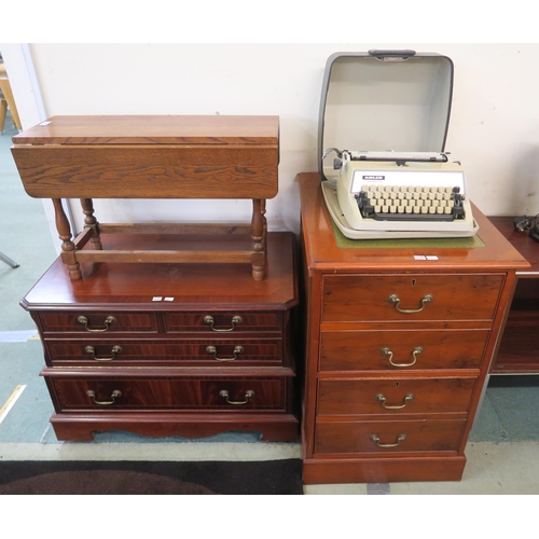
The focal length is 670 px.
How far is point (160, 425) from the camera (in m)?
1.81
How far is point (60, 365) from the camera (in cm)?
173.8
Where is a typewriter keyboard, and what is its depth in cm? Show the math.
Pixel: (410, 203)
Endpoints: (358, 202), (461, 204)
Size in pixels = sqrt((461 - 358)**2 + (204 - 202)**2) = 103 px
Physical size ~ 23.3 cm
Depth = focal length * physical size / size in pixels = 670 * 23.3 / 103 = 151.6 cm
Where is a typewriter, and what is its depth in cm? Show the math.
Pixel: (398, 195)
Endpoints: (322, 187), (470, 205)
Size in pixels = sqrt((470 - 322)**2 + (205 - 187)**2) = 149 px
Physical size ~ 33.7 cm
Depth = focal length * physical size / size in pixels = 670 * 33.7 / 149 = 151.5 cm
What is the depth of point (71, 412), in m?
1.81
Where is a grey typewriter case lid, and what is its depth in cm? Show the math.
Pixel: (384, 104)
Endpoints: (318, 125), (452, 82)
Size in pixels = sqrt((452 - 318)**2 + (125 - 82)**2) = 141 px
Physical size ~ 37.1 cm
Depth = focal length * physical size / size in pixels = 670 * 37.1 / 141 = 176.3 cm
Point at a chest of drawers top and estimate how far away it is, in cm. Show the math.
Pixel: (171, 286)
Endpoints: (23, 299), (294, 277)
Size in pixels = sqrt((294 - 23)**2 + (299 - 277)**2) = 272 px
Physical size ~ 68.4 cm
Depth = focal length * physical size / size in pixels = 670 * 68.4 / 272 = 168.5 cm
